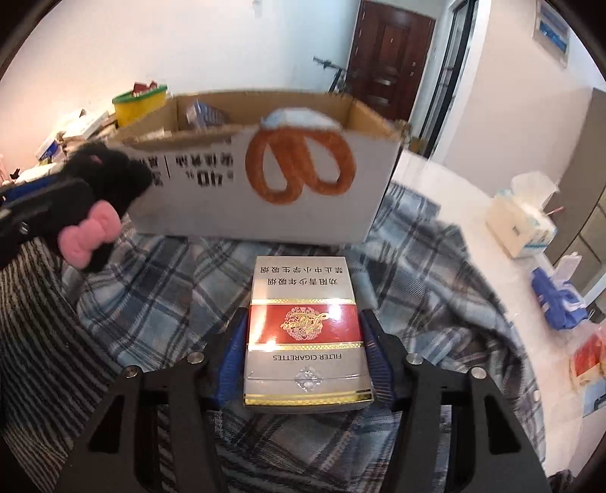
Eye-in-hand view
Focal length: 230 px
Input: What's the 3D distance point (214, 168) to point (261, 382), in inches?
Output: 4.9 in
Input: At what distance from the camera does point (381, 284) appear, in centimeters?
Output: 16.3 cm
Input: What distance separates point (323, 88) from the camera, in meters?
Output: 2.303 m
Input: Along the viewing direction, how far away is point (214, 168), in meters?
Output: 0.136 m
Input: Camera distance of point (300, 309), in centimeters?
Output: 11.2 cm
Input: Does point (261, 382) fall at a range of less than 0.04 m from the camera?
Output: No
